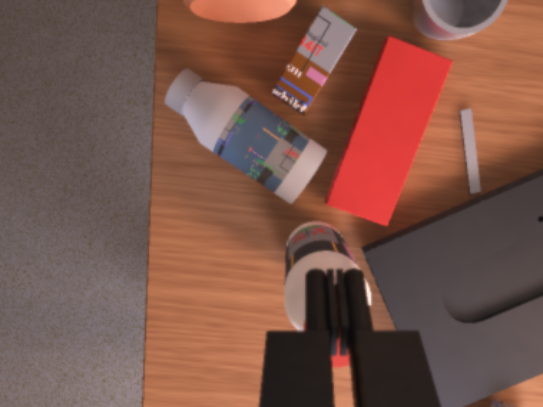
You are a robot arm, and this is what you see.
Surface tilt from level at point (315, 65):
0°
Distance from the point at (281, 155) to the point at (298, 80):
6.0 centimetres
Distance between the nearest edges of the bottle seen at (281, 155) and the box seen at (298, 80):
1.1 centimetres
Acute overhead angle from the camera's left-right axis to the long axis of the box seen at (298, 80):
59°
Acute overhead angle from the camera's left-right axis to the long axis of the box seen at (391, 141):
71°
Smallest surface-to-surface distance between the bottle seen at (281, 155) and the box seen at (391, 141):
1.5 centimetres
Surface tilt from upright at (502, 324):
90°
